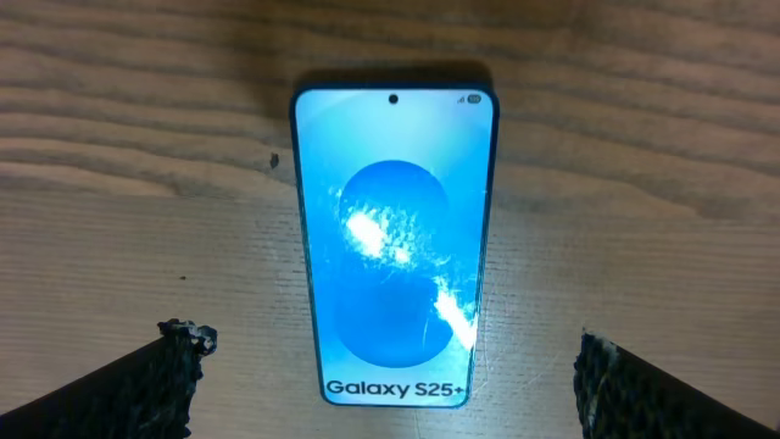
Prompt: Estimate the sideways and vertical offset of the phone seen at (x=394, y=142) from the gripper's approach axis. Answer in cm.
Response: right: 0.1 and up: 3.3

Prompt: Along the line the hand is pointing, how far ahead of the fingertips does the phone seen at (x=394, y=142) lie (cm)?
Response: 7.5

